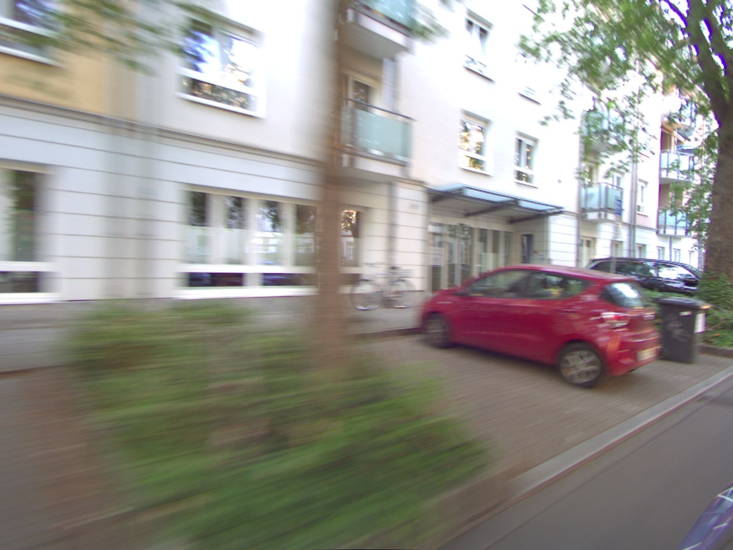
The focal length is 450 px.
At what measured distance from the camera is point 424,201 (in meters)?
12.0

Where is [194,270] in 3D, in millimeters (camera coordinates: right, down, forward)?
(-3151, -84, 8361)

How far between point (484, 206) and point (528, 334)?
9275 mm

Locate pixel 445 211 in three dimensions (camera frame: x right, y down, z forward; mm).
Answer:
(2587, -1980, 14700)

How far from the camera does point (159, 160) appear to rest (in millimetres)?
7806

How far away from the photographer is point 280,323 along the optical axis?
320 inches

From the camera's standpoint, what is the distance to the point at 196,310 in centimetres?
538

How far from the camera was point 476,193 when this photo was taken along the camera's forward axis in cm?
1333

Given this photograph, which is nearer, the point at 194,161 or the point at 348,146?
the point at 348,146

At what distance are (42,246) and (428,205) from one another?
33.2 feet

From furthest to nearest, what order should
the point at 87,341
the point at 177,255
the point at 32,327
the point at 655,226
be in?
the point at 655,226, the point at 177,255, the point at 32,327, the point at 87,341

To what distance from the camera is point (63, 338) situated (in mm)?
4346

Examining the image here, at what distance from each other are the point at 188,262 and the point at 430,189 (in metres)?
6.49

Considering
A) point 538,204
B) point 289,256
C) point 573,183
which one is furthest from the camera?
point 573,183

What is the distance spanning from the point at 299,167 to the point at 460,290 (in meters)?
4.47

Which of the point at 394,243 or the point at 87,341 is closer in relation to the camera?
the point at 87,341

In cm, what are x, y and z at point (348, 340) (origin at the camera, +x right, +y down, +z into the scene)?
(-30, 105, 753)

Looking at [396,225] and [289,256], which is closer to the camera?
[289,256]

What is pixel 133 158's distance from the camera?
7.50 meters

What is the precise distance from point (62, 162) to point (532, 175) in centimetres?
1404

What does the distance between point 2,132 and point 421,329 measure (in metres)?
6.87

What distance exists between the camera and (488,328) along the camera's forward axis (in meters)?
6.83

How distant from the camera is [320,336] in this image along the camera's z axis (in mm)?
7232
